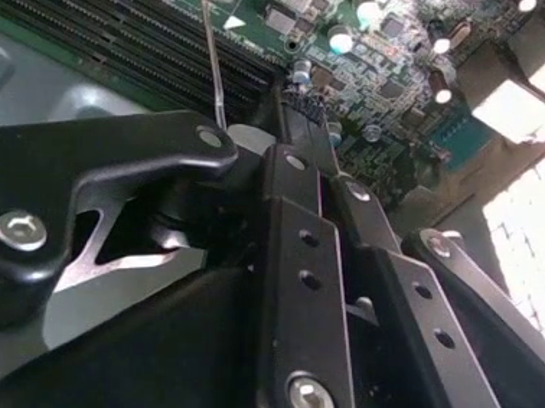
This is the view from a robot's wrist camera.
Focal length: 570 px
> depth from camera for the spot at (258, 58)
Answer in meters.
0.215 m
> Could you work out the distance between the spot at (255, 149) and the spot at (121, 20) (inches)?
4.3 in
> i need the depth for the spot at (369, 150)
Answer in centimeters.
24.5 cm
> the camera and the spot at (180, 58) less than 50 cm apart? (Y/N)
Y
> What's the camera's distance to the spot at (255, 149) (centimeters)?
12.9 cm
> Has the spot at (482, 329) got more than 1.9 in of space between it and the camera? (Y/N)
Y
